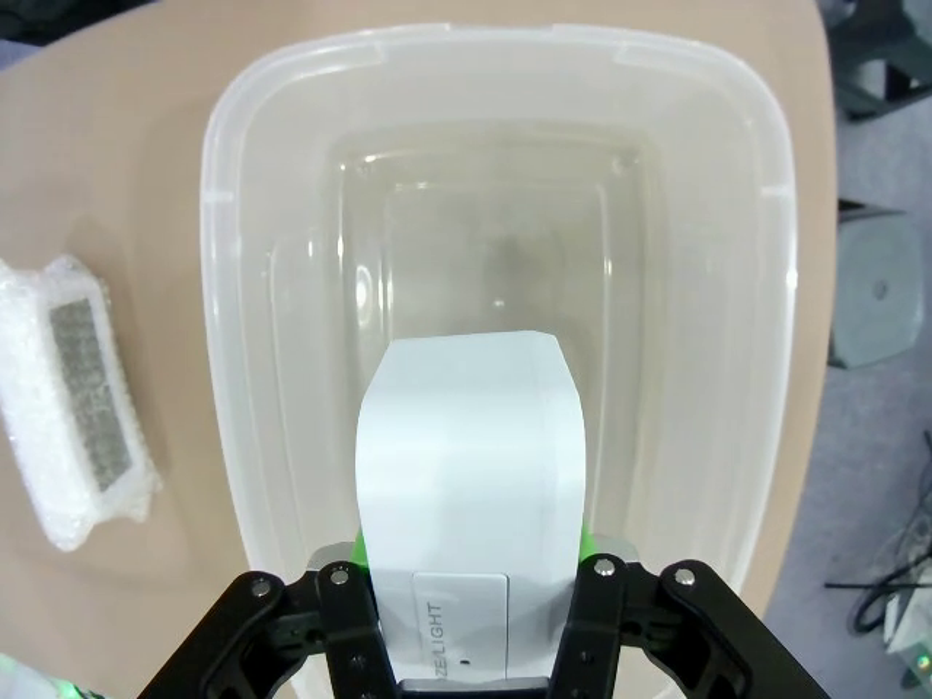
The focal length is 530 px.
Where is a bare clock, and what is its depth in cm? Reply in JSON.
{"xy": [466, 453], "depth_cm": 9.4}
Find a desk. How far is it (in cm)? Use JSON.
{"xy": [118, 162], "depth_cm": 25.4}
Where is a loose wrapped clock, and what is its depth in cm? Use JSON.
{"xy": [73, 395], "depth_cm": 23.2}
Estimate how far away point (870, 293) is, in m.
0.735
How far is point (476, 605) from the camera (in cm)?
10.2
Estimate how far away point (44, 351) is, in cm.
21.1
